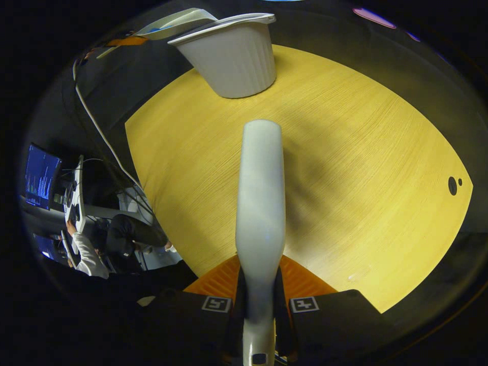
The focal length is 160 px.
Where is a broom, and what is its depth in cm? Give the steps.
Location: (260, 203)
Endpoints: (235, 242), (284, 243)
Span in pixels = √((284 - 235)² + (243 - 242)²) = 49 px
Real span ≈ 3.2 cm
Distance = focal length × real span / span in pixels = 160 × 3.2 / 49 = 10.4 cm
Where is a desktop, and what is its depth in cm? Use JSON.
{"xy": [364, 178], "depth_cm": 21.6}
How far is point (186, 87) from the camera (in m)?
0.31
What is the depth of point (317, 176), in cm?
23.3
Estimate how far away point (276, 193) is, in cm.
10.8
